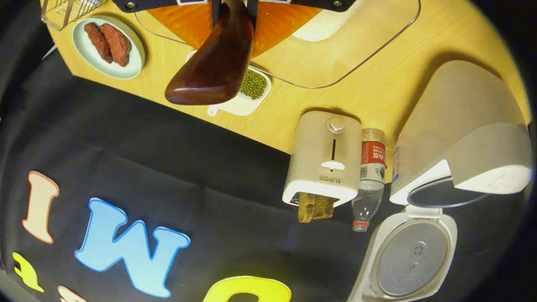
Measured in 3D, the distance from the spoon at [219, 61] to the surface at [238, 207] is 0.563 metres.
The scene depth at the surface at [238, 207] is 0.579 metres.
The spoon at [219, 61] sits 0.070 metres from the camera.
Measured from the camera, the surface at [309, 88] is 0.331 metres away.
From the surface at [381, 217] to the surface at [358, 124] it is 0.554 metres.
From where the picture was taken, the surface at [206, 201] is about 0.556 metres away.
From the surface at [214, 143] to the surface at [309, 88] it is 0.380 metres.
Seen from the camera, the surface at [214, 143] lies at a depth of 0.609 metres.
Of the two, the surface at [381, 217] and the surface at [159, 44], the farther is the surface at [381, 217].
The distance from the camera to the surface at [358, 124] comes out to 0.370 metres.
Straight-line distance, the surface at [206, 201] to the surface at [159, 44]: 0.478 metres.
